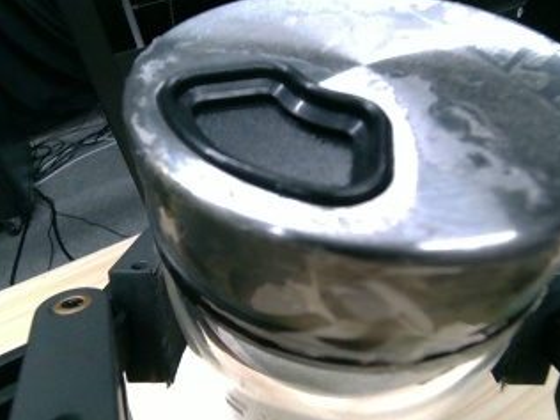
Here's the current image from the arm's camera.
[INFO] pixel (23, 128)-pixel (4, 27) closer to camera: Pixel (4, 27)
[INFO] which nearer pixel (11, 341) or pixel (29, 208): Pixel (11, 341)
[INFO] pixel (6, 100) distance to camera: 1.75 m
